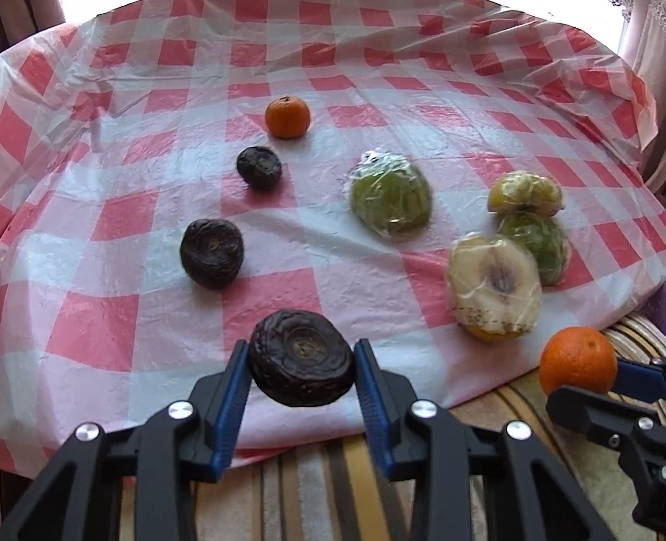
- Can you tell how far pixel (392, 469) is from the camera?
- Around 6.6 centimetres
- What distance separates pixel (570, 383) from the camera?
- Around 10.2 centimetres
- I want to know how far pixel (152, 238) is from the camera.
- Around 21.0 centimetres
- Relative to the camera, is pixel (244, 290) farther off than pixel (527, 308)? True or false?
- True
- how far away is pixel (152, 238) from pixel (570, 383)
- Around 26.5 centimetres
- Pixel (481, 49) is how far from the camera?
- Around 47.8 centimetres
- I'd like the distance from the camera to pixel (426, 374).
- Around 16.0 centimetres
